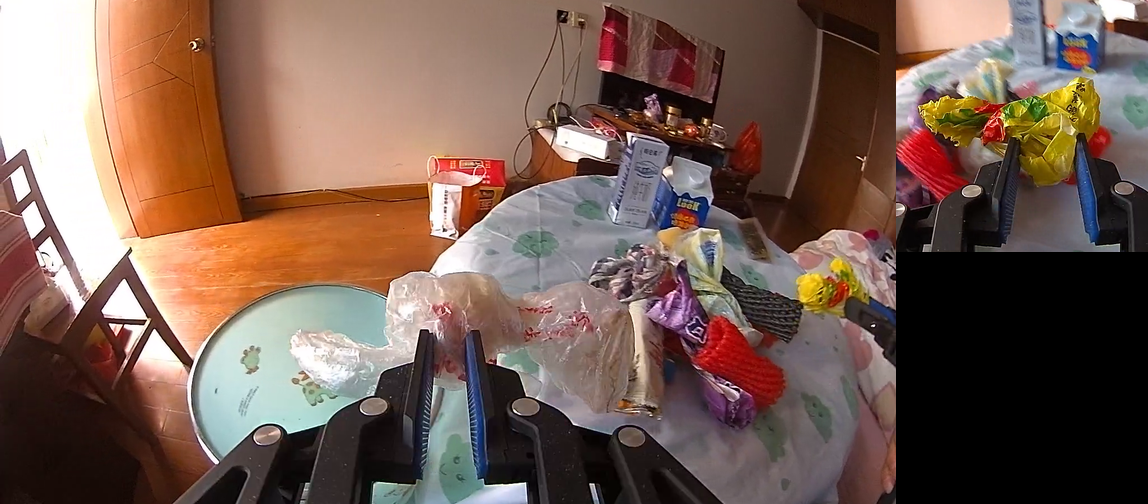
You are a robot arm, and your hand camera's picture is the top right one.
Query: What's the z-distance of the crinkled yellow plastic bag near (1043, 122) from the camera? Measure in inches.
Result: It's roughly 5.0 in from the lens.
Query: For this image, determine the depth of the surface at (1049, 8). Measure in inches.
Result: Depth: 65.1 in.
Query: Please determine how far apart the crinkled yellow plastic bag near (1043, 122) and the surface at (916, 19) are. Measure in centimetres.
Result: 198.0 cm or so.
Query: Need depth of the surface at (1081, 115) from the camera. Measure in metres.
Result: It's roughly 0.127 m from the lens.
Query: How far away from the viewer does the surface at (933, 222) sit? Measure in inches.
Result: Its depth is about 2.9 in.
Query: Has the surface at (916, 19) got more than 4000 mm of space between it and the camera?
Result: no
